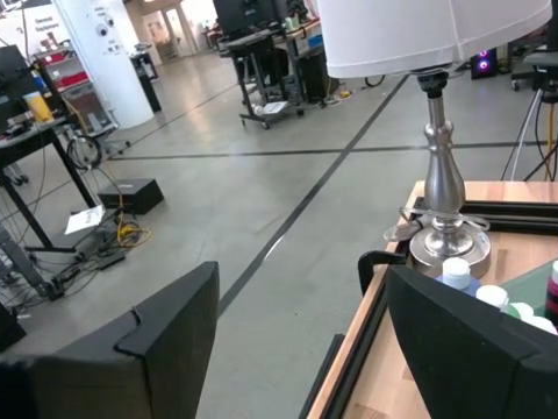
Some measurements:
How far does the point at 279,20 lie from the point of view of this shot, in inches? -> 143.4 in
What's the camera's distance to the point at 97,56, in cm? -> 495.9 cm
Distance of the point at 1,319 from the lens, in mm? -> 2110 mm
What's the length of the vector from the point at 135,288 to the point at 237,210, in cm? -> 91.5 cm
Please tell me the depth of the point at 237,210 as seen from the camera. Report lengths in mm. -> 2831 mm
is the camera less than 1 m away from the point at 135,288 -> No
